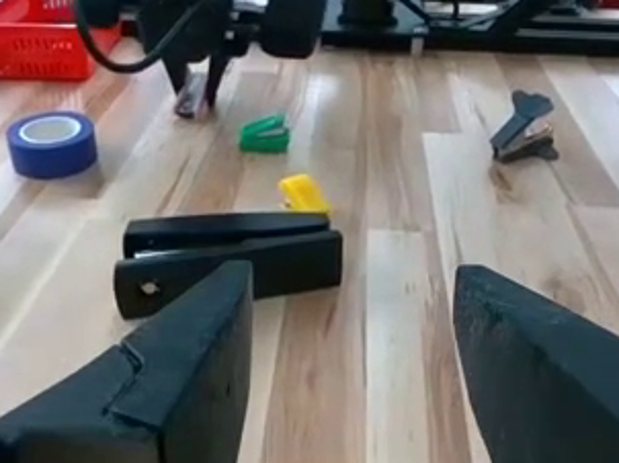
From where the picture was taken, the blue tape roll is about 48 centimetres away.
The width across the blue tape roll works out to 6 centimetres.
